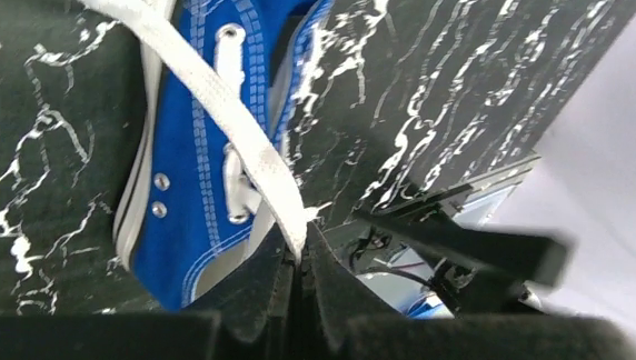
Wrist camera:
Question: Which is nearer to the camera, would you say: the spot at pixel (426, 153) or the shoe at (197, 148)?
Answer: the shoe at (197, 148)

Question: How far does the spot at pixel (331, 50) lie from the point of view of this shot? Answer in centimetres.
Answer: 29.3 centimetres

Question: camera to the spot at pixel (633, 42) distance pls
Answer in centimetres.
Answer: 63.7 centimetres

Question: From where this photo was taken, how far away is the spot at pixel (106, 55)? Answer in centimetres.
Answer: 20.2 centimetres

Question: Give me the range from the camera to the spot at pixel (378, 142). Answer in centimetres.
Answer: 41.4 centimetres

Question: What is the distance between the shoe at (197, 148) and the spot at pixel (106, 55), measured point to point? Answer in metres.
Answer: 0.056 metres

